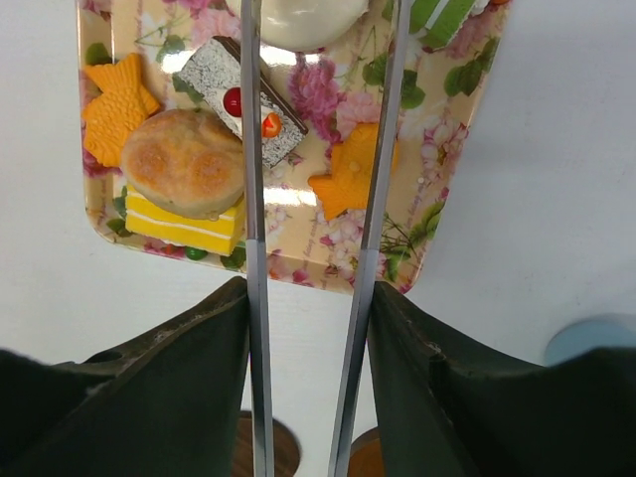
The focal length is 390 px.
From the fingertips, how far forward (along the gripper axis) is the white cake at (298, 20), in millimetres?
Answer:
The forward distance from the fingertips along the gripper's pointing direction to the white cake at (298, 20) is 104 mm.
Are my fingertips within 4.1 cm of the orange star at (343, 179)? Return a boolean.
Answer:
False
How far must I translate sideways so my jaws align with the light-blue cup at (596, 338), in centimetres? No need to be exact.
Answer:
In the left-right direction, the light-blue cup at (596, 338) is displaced from the claw by 18 cm right.
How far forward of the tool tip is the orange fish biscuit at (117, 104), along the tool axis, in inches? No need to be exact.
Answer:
Along the gripper's pointing direction, the orange fish biscuit at (117, 104) lies ahead of the fingertips by 4 in.
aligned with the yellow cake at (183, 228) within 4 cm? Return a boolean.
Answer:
False
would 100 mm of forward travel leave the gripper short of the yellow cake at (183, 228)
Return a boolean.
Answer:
False
